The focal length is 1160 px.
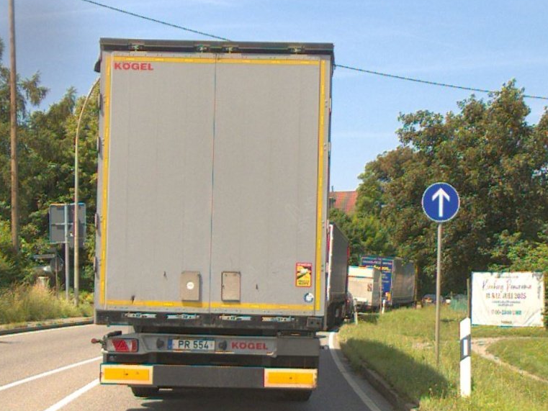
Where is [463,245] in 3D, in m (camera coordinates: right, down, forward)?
(7.06, 1.41, 43.54)

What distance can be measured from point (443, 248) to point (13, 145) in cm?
1652

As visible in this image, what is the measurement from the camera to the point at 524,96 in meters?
44.2

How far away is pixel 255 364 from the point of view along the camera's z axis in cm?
1359

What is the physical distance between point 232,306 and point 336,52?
2829mm

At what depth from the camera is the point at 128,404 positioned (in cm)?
1418

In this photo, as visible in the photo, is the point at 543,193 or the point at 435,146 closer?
the point at 543,193

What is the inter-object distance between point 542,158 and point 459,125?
11.7 feet

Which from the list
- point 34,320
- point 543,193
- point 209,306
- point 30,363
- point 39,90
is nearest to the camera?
point 209,306

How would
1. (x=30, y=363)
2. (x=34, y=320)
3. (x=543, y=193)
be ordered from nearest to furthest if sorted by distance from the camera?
(x=30, y=363), (x=34, y=320), (x=543, y=193)

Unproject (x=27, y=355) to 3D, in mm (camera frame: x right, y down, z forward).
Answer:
(-4825, 2800, 22452)

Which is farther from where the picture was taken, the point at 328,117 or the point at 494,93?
the point at 494,93

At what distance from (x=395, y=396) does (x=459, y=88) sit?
1483 inches

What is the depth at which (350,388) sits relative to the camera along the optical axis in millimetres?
17319

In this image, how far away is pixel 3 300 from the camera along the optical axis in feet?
114

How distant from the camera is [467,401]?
517 inches

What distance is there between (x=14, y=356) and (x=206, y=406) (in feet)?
29.6

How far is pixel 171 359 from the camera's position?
13342mm

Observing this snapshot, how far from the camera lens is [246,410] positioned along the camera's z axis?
1372 centimetres

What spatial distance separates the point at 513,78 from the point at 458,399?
3439 centimetres

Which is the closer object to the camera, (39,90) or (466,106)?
(466,106)

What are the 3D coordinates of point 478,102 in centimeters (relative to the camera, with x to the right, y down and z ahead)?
(816, -391, 4705)

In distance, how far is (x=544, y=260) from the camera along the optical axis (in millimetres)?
38245
